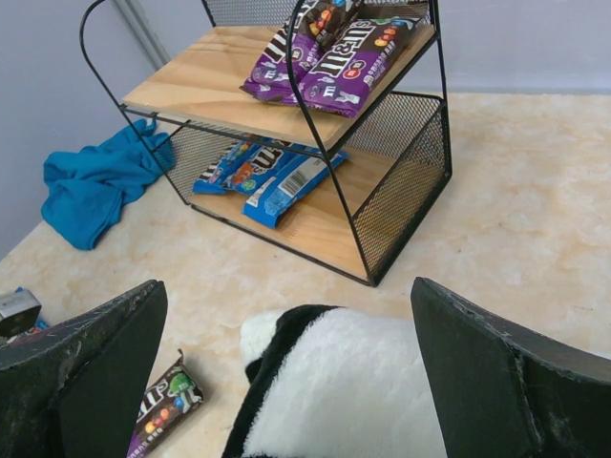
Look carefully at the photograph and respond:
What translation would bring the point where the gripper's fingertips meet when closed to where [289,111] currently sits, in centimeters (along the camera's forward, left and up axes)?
(16.2, 0.6, 11.0)

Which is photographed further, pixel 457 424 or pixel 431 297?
pixel 431 297

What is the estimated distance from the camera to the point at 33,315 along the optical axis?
16.11 inches

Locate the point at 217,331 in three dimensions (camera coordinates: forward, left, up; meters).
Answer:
(0.409, 0.088, -0.102)

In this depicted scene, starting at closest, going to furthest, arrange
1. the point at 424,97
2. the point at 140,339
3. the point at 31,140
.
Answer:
the point at 140,339
the point at 424,97
the point at 31,140

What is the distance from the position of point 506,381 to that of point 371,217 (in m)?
0.342

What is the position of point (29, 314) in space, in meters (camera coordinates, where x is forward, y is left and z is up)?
(0.403, 0.275, -0.085)

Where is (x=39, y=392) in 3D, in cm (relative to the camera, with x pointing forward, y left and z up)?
(7.3, 4.8, -3.0)

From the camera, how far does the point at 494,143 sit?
17.86 inches

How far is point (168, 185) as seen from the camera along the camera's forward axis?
61.2cm

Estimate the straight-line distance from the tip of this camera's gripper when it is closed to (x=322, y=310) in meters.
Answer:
0.112

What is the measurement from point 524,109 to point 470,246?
206mm

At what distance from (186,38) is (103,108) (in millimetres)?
204

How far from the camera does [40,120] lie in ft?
2.246

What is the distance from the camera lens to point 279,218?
1.519 feet

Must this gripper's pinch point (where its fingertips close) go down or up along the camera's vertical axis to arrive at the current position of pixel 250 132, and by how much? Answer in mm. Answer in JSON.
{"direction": "up", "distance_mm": 96}

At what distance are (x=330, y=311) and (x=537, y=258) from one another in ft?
0.694

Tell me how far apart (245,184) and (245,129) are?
0.173m

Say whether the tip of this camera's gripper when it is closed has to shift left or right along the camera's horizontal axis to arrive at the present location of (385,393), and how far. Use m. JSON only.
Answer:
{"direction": "right", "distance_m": 0.037}

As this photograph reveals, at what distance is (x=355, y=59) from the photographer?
0.292 metres

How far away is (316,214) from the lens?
45.0 centimetres

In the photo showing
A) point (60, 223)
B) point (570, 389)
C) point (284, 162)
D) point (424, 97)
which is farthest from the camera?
point (60, 223)

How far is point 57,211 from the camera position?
0.606 m

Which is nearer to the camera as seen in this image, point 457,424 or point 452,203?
point 457,424

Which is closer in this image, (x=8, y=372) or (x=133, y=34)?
(x=8, y=372)

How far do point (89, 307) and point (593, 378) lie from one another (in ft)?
1.751

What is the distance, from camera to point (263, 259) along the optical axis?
1.487ft
